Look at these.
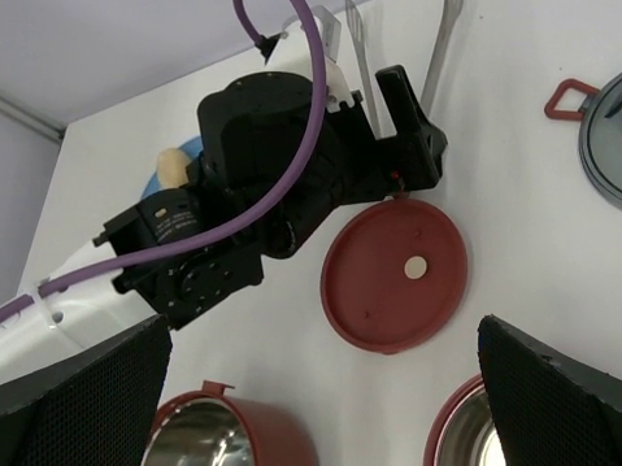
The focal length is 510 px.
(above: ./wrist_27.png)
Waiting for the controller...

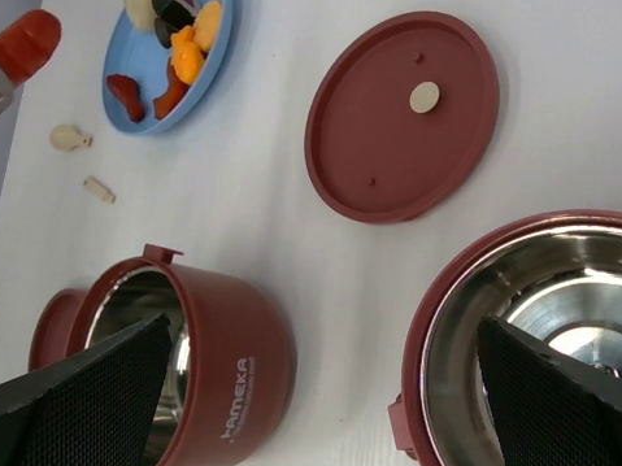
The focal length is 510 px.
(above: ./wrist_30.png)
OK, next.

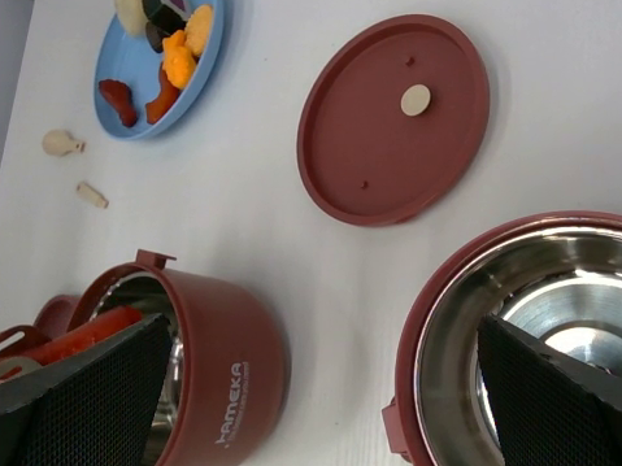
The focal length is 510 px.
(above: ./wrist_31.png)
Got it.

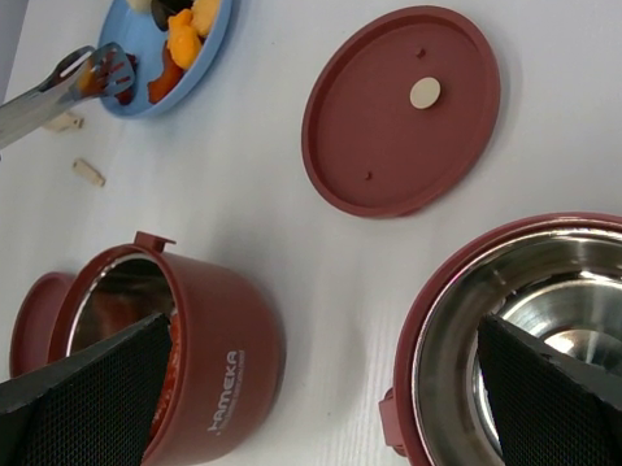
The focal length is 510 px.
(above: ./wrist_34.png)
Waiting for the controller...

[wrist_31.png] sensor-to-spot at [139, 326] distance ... 132 mm
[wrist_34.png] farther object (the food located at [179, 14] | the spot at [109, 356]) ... the food located at [179, 14]
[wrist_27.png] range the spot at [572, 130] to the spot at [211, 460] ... 438 mm
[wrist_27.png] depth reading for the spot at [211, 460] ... 467 mm
